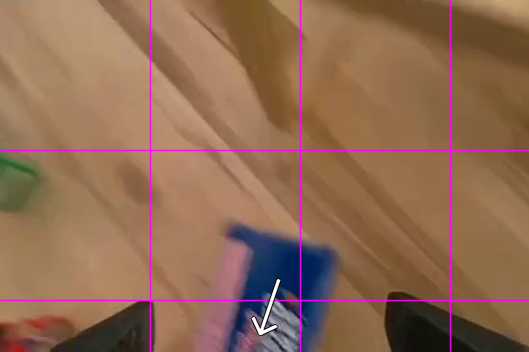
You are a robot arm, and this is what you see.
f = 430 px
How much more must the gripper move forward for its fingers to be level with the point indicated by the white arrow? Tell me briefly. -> 5.6 centimetres ahead.
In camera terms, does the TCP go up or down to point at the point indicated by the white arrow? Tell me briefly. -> In the picture, down.
